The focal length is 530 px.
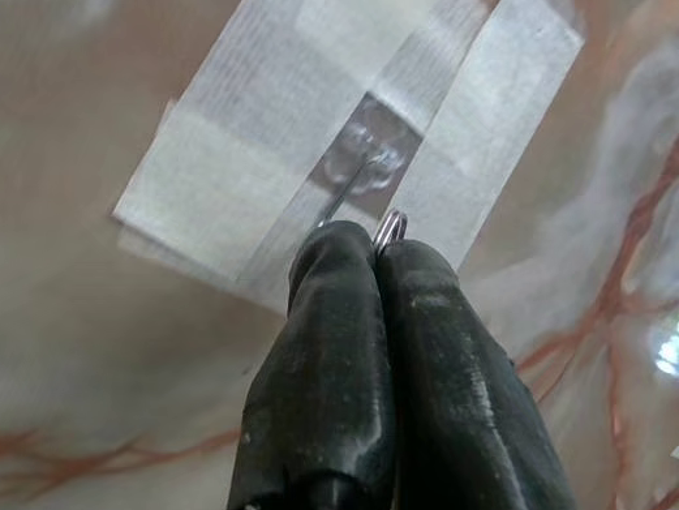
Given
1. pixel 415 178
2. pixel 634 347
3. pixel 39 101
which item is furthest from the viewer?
pixel 634 347

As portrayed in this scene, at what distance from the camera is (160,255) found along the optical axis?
12.3 cm

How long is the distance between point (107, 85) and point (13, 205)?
0.102 feet

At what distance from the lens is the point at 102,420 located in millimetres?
137

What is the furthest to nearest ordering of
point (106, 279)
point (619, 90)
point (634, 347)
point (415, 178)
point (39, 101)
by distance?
point (634, 347), point (619, 90), point (415, 178), point (106, 279), point (39, 101)

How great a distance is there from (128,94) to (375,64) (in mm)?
57

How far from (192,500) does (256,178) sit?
108mm

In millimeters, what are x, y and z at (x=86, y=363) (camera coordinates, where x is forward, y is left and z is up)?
(128, 62, -26)

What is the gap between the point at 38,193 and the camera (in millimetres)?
105

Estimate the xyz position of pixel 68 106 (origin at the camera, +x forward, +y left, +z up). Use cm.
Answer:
(10.0, 5.3, 2.9)

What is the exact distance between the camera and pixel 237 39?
0.108 meters

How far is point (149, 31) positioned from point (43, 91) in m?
0.023

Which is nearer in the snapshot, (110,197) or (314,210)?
(110,197)

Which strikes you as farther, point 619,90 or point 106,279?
point 619,90

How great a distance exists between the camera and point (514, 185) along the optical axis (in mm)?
163

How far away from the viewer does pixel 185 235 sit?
123mm

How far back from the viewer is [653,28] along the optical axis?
0.527 ft

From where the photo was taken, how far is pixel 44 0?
9.0cm

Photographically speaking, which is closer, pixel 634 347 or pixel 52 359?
pixel 52 359

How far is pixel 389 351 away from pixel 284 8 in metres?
0.079

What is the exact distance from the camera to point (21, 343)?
11.8 centimetres

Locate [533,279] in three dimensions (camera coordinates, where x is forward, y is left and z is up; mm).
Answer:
(186, -68, -8)
